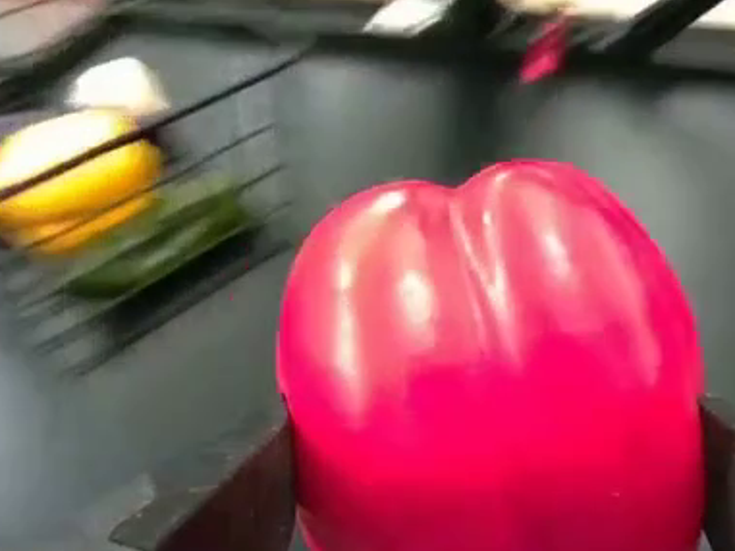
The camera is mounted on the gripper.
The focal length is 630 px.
Input: How far is it from the fingertips to the red pepper @ (487, 353)?
Output: Roughly 2.6 cm
